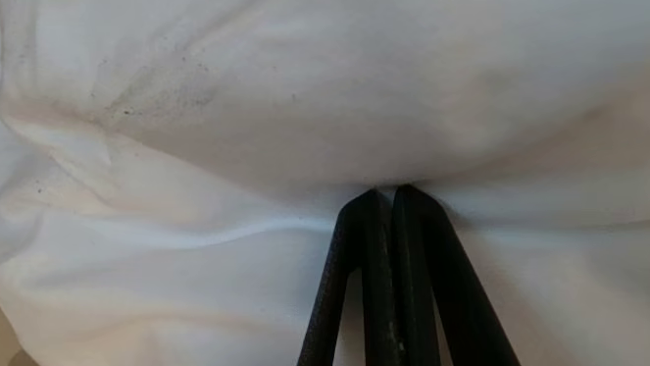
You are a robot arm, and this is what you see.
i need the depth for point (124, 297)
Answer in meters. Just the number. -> 0.152
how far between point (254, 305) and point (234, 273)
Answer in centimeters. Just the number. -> 0.9
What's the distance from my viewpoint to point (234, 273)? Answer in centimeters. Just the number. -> 14.4
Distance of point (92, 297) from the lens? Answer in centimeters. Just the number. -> 15.4
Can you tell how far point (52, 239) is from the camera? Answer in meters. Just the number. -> 0.154
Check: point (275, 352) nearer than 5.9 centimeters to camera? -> No.
